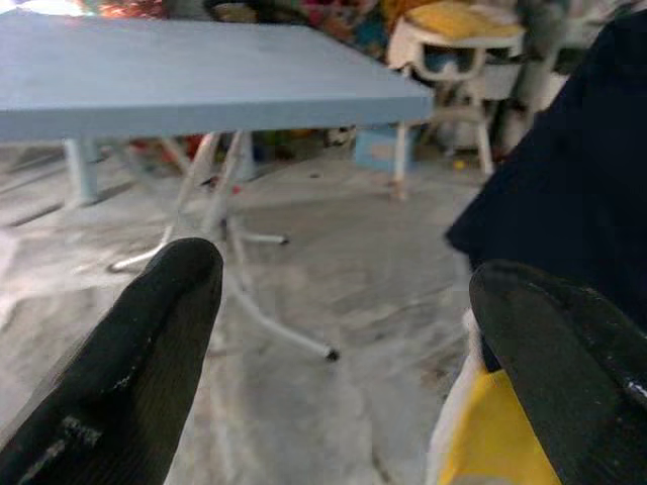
3D distance between the spot at (554,289) and the spot at (98,105): 22.6 in.
the spot at (254,461) observed depth: 34.1 in.
extra camera distance the spot at (494,316) compared to the spot at (561,348): 0.8 in.
straight-line distance the spot at (178,413) to the spot at (41,113): 22.0 in.
the spot at (554,289) z distance from camera: 3.0 in.
measured distance the spot at (561,348) to the spot at (254,461): 36.8 in.
